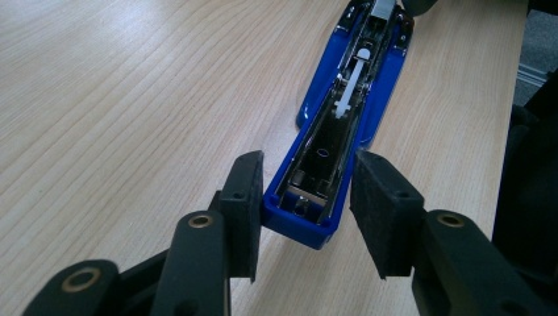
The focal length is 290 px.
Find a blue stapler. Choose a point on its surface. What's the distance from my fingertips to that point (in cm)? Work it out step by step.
Where the fingertips would meet: at (305, 174), depth: about 11.2 cm
Blue stapler: at (363, 58), depth: about 17.2 cm
Ahead = object depth - fingertip depth = 17.2 - 11.2 = 6.0 cm
Right of the fingertips: about 4.1 cm
Down from the fingertips: about -6.7 cm
Total distance = sqrt(ahead^2 + right^2 + down^2) = sqrt(6.0^2 + 4.1^2 + (-6.7)^2) = 9.9 cm
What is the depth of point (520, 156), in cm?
22.4
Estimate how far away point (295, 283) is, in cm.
14.0
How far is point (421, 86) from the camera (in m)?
0.21
